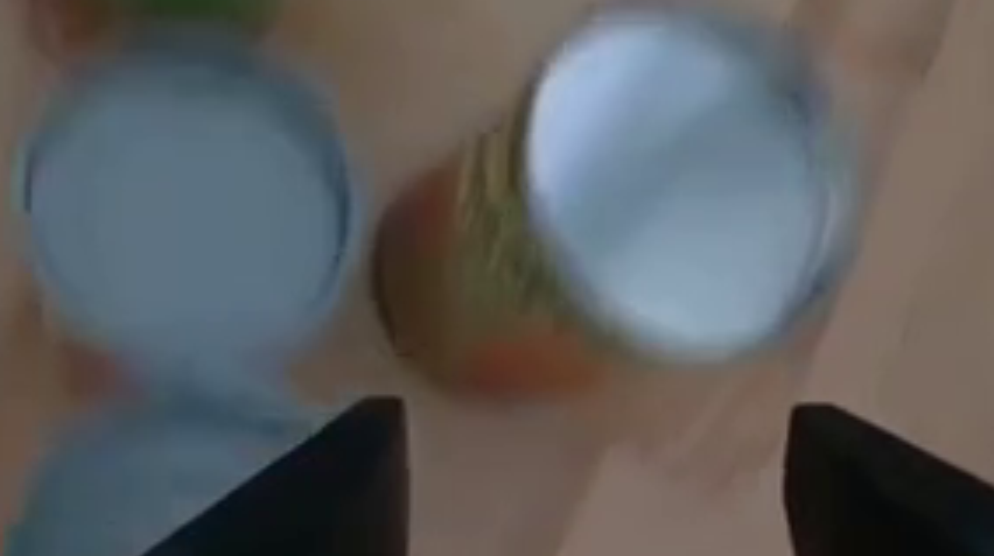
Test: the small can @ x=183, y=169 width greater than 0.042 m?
yes

